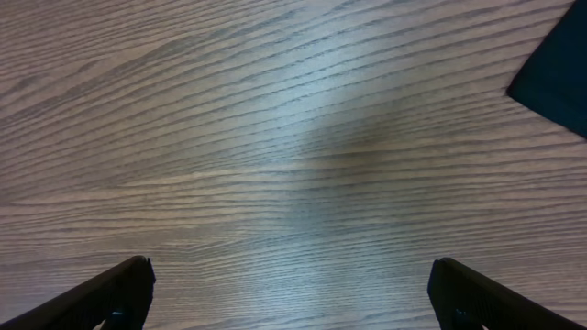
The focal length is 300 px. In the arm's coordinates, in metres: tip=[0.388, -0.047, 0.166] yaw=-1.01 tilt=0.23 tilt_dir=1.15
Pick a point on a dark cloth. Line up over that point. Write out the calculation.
Dark cloth: pixel (548, 85)
Where the gripper would land: (317, 158)
Gap right in the image ≈ 0.172 m
Gap up in the image ≈ 0.063 m
Image right, in the arm's axes = (cos(yaw), sin(yaw)) = (cos(-1.01), sin(-1.01)) = (0.532, -0.847)
Image up, in the arm's axes = (-sin(yaw), cos(yaw)) = (0.847, 0.532)
Move = gap right × image right + gap up × image up = 0.172 × (0.532, -0.847) + 0.063 × (0.847, 0.532) = (0.145, -0.112) m
Goal = tip + move = (0.388, -0.047) + (0.145, -0.112) = (0.533, -0.159) m
Distance to move = √(0.145² + (-0.112)²) = 0.183 m
Lined up before the move (within 0.02 m)? 0.183 ≥ 0.02, so no
